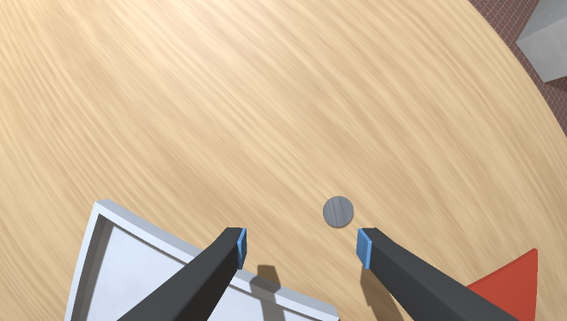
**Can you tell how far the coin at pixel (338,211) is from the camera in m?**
0.181 m

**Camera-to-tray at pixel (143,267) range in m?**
0.176 m

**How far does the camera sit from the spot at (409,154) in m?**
0.185 m

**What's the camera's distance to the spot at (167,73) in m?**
0.181 m

